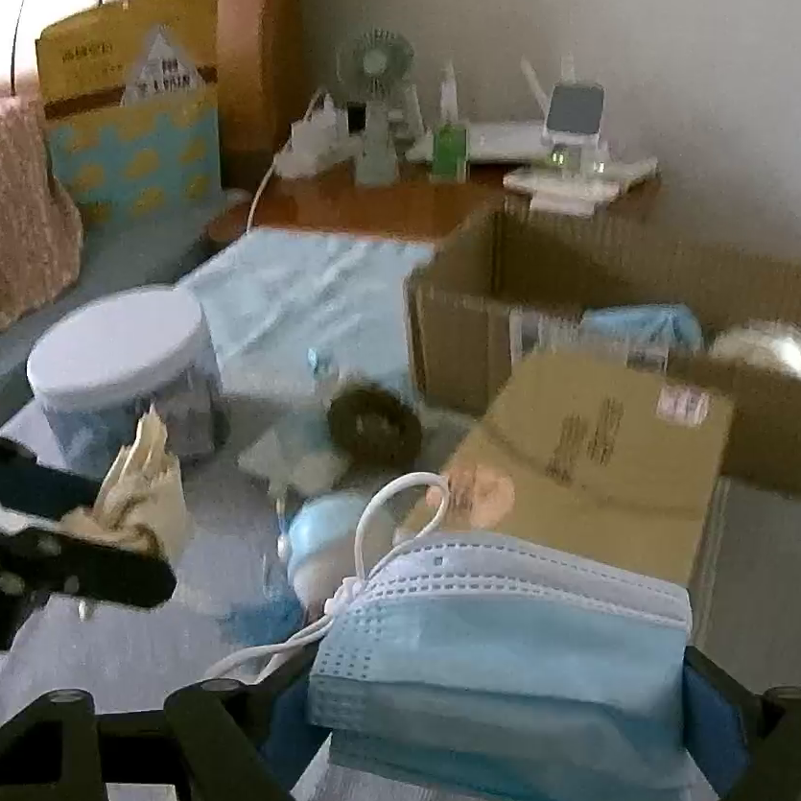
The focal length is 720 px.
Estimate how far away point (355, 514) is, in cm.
25.5
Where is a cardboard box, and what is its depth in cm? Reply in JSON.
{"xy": [593, 457], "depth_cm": 25.5}
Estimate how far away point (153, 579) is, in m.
0.191
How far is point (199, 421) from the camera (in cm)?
33.7
